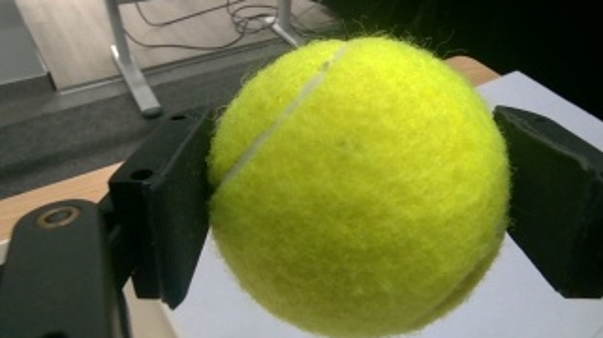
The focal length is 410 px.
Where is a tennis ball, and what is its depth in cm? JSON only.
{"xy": [357, 164], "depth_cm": 7.9}
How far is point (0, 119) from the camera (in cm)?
142.4
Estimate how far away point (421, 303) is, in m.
0.09
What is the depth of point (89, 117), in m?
1.49
